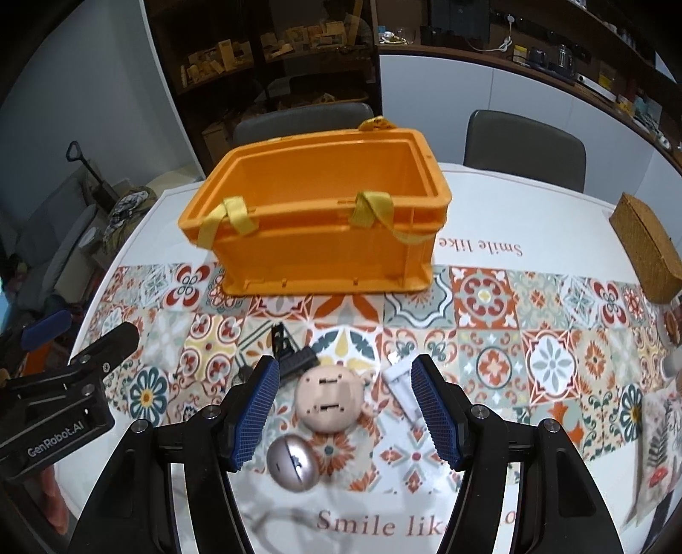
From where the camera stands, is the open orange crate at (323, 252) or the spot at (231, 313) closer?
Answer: open orange crate at (323, 252)
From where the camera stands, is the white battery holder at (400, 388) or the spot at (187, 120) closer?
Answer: white battery holder at (400, 388)
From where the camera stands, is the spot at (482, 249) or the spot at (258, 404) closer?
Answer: spot at (258, 404)
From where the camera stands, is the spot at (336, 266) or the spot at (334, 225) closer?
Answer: spot at (334, 225)
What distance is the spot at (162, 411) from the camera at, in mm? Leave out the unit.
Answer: 272
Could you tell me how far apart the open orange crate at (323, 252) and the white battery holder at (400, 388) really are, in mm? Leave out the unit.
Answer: 171
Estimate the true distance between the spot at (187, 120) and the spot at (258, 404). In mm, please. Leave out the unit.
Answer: 1286
